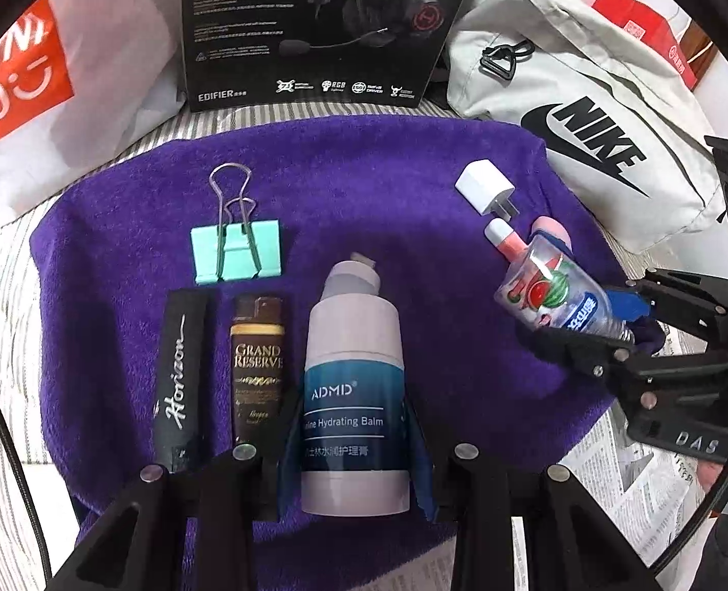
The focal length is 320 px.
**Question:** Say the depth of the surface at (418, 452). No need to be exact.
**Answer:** 3 inches.

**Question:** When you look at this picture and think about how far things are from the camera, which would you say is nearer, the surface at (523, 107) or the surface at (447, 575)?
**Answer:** The surface at (447, 575).

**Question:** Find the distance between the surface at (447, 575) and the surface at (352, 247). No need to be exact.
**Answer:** 7 inches.

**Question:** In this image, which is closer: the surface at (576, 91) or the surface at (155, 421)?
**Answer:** The surface at (155, 421).

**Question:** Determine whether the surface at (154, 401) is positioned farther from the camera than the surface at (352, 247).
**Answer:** No.

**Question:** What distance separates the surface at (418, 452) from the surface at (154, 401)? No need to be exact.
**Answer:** 4 inches.

